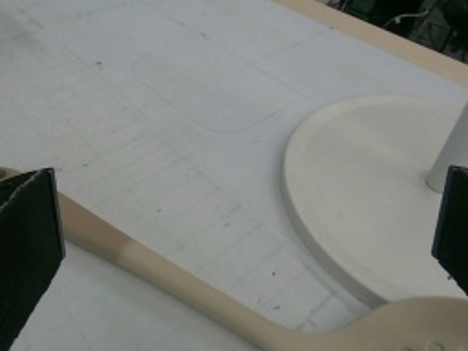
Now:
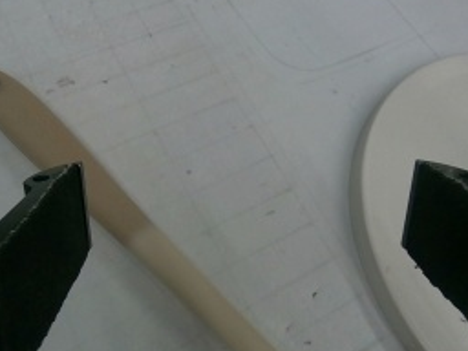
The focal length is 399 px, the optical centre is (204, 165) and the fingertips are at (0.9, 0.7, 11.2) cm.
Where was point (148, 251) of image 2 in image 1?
[135, 259]
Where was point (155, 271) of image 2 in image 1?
[143, 275]
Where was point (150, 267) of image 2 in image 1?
[139, 274]
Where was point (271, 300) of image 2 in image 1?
[241, 284]
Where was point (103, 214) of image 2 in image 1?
[93, 243]
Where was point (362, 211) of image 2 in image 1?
[294, 209]
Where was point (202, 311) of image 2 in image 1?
[187, 297]
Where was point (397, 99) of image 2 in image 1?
[298, 136]
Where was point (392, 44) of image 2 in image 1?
[289, 106]
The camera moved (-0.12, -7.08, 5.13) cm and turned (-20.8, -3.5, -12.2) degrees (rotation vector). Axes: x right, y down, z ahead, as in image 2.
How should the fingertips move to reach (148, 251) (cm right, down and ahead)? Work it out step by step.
In image 1: (135, 259)
Lens distortion: small
With the camera's turn undone = (135, 259) rotated by (20.8, 3.5, 12.2) degrees = (158, 99)
Shift in y = 99 - 251 = -152 px
Pixels from centre = 99 - 165 = -66 px
Depth = (focal length · move down - pixels from centre · move ahead) / shift = (399 · (-7.08) - (-66) · 5.13) / (-152) = (-2824.92 - (-338.58)) / (-152) = -2486.34 / (-152) = 16.4 cm
Right of the camera = (x - centre x) · depth / focal length = (148 - 204) · 16.4 / 399 = -2.3 cm
Down from the camera = (y - centre y) · depth / focal length = (251 - 165) · 16.4 / 399 = 3.5 cm
From the fingertips = (right, down, depth) - fingertips = (-2.3, 3.5, 16.4) - (0.9, 0.7, 11.2) = (-3.2, 2.8, 5.2) cm
Would the fingertips close on that exact spot? no
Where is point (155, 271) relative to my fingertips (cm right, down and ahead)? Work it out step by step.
In image 1: (143, 275)
Lens distortion: small
With the camera's turn undone = (143, 275) rotated by (20.8, 3.5, 12.2) degrees = (163, 116)
Shift in y = 116 - 271 = -155 px
Pixels from centre = 116 - 165 = -49 px
Depth = (focal length · move down - pixels from centre · move ahead) / shift = (399 · (-7.08) - (-49) · 5.13) / (-155) = (-2824.92 - (-251.37)) / (-155) = -2573.55 / (-155) = 16.6 cm
Right of the camera = (x - centre x) · depth / focal length = (155 - 204) · 16.6 / 399 = -2.0 cm
Down from the camera = (y - centre y) · depth / focal length = (271 - 165) · 16.6 / 399 = 4.4 cm
From the fingertips = (right, down, depth) - fingertips = (-2.0, 4.4, 16.6) - (0.9, 0.7, 11.2) = (-2.9, 3.7, 5.4) cm
Would the fingertips close on that exact spot? no
